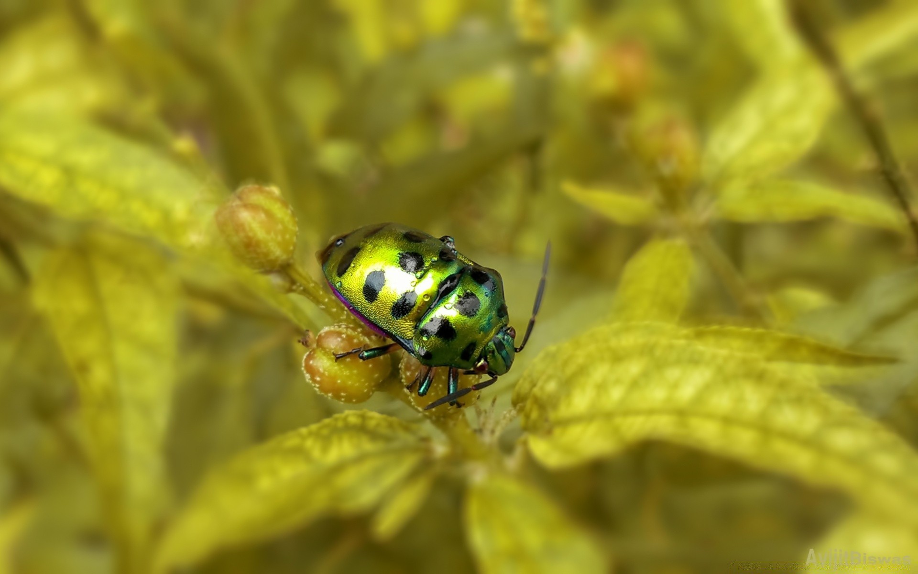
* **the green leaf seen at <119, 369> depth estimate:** 89 millimetres.
